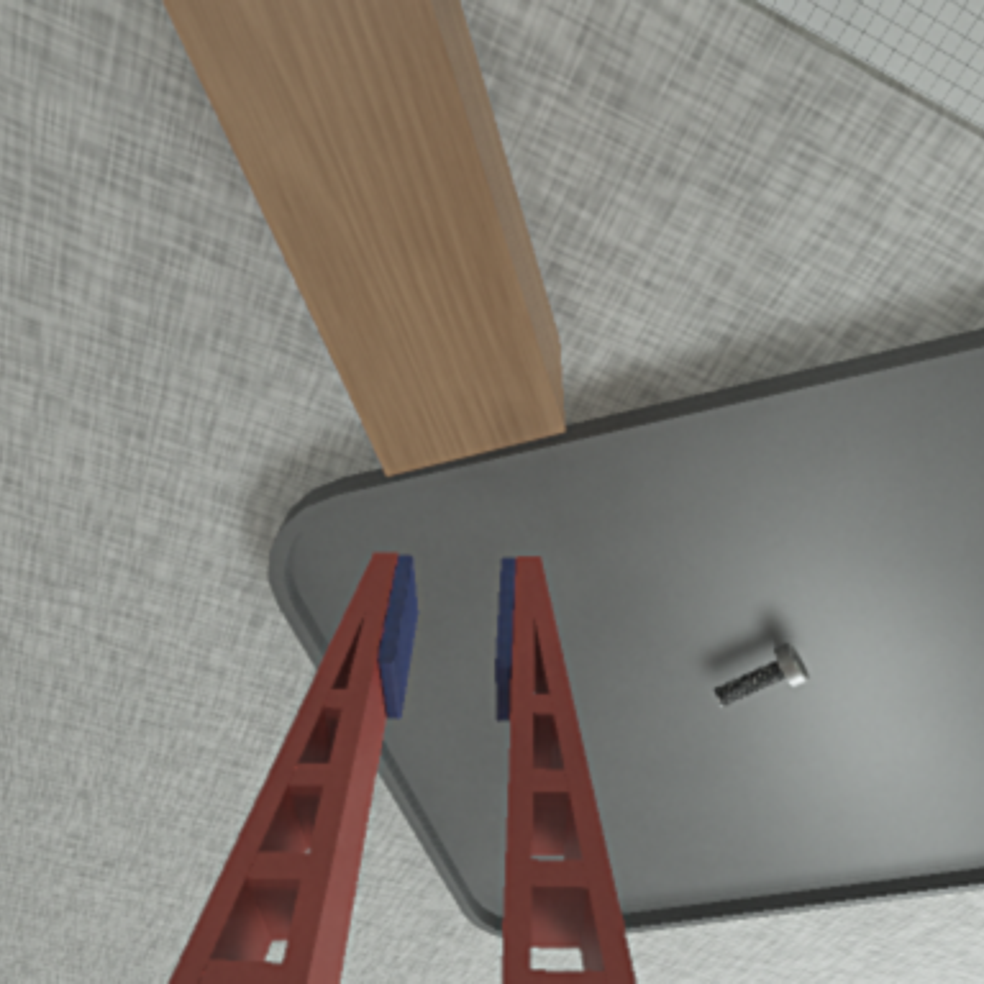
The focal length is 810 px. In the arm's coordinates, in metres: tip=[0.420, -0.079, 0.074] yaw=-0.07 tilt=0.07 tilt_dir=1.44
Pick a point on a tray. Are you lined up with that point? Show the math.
Tray: at (749, 541)
Spot straight below the gripper: (484, 365)
Error right in the picture ≈ 0.085 m
Error up in the picture ≈ -0.087 m
Picture right, in the arm's axes = (cos(yaw), sin(yaw)) = (cos(-0.07), sin(-0.07)) = (0.998, -0.070)
Picture up, in the arm's axes = (-sin(yaw), cos(yaw)) = (0.070, 0.998)
Move = error right * picture right + error up * picture up = 0.085 * (0.998, -0.070) + (-0.087) * (0.070, 0.998) = (0.079, -0.093) m
Goal = tip + move = (0.420, -0.079) + (0.079, -0.093) = (0.499, -0.172) m
Distance to move = sqrt(0.079^2 + (-0.093)^2) = 0.122 m
Lined up (within 0.02 m)? 0.122 >= 0.02, so no
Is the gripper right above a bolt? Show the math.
Bolt: at (764, 675)
Spot straight below the gripper: (484, 365)
Error right in the picture ≈ 0.098 m
Error up in the picture ≈ -0.141 m
Picture right, in the arm's axes = (cos(yaw), sin(yaw)) = (cos(-0.07), sin(-0.07)) = (0.998, -0.070)
Picture up, in the arm's axes = (-sin(yaw), cos(yaw)) = (0.070, 0.998)
Move = error right * picture right + error up * picture up = 0.098 * (0.998, -0.070) + (-0.141) * (0.070, 0.998) = (0.088, -0.148) m
Goal = tip + move = (0.420, -0.079) + (0.088, -0.148) = (0.508, -0.227) m
Distance to move = sqrt(0.088^2 + (-0.148)^2) = 0.172 m
Lined up (within 0.02 m)? 0.172 >= 0.02, so no
